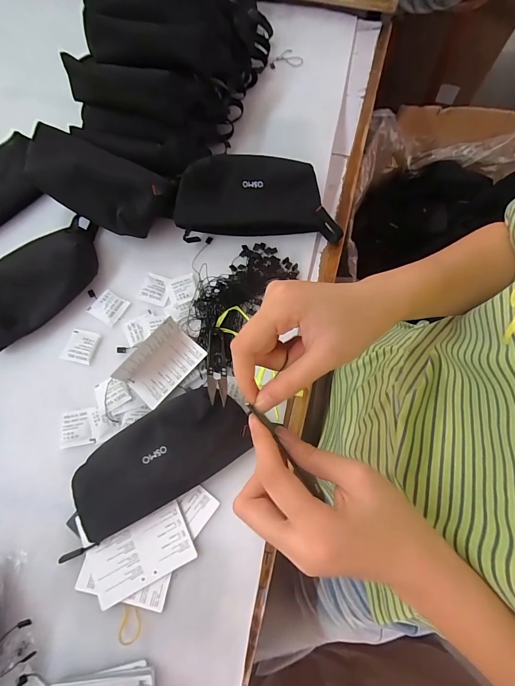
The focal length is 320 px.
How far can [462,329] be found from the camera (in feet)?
0.935

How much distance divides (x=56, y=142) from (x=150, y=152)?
4.49 inches

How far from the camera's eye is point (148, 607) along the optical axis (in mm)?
310

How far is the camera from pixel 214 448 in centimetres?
33.5

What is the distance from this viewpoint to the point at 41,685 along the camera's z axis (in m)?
0.293

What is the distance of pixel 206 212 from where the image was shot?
40.7 centimetres

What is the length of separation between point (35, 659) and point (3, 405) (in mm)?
250

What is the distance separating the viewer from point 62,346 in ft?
1.315

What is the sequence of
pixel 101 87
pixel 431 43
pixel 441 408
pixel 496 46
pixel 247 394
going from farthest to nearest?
pixel 496 46 → pixel 431 43 → pixel 101 87 → pixel 441 408 → pixel 247 394

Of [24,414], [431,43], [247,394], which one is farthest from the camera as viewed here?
[431,43]

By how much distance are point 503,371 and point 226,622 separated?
33.2cm

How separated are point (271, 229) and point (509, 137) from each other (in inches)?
31.08

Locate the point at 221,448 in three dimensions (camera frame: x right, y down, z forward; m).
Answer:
(-0.038, 0.110, 0.337)

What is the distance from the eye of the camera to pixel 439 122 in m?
0.806

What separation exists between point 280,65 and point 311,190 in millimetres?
318

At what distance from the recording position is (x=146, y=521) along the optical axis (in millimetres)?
333

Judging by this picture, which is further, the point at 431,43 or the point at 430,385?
the point at 431,43

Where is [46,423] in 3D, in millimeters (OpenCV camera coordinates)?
(-241, 93, 370)

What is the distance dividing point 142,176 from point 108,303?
163 mm

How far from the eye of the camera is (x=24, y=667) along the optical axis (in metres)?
0.292

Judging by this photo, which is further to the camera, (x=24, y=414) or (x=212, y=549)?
(x=24, y=414)

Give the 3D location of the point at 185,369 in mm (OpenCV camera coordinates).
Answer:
(-85, 32, 381)

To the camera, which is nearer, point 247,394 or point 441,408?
point 247,394
